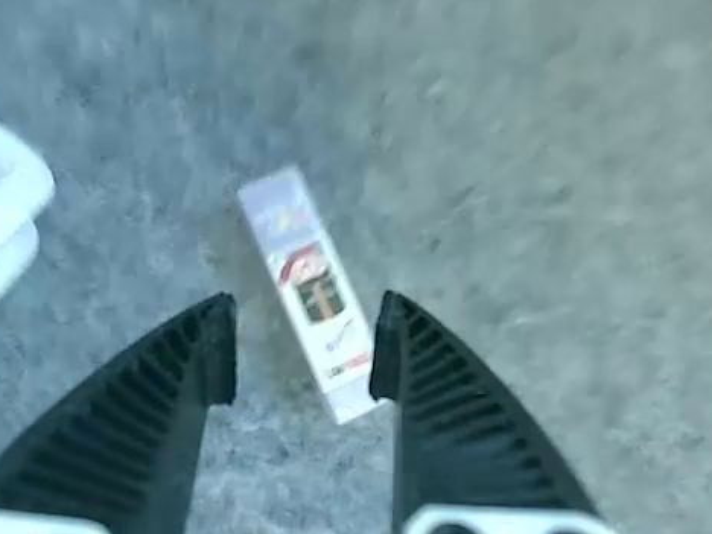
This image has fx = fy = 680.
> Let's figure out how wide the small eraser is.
1.6 cm
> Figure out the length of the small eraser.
5.9 cm
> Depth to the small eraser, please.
16.0 cm
